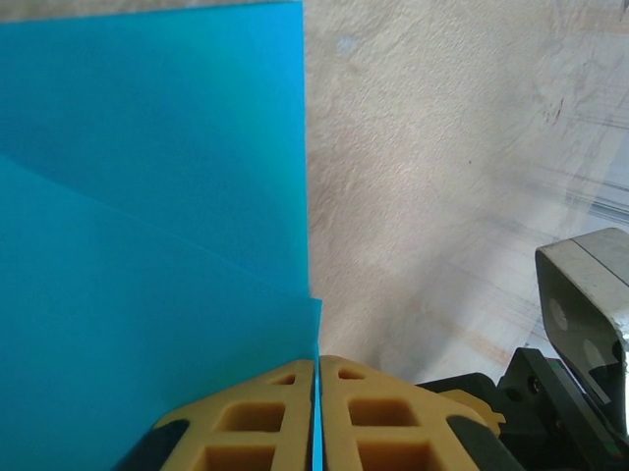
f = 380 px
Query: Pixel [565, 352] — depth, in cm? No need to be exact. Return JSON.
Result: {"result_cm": 12}
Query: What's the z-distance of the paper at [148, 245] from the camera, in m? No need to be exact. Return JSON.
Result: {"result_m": 0.05}
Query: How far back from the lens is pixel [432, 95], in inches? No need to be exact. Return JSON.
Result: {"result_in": 4}
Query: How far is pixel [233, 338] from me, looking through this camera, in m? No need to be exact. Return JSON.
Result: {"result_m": 0.07}
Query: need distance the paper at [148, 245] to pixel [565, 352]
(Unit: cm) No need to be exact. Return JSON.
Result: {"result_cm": 13}
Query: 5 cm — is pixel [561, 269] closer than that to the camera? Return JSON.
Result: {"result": false}
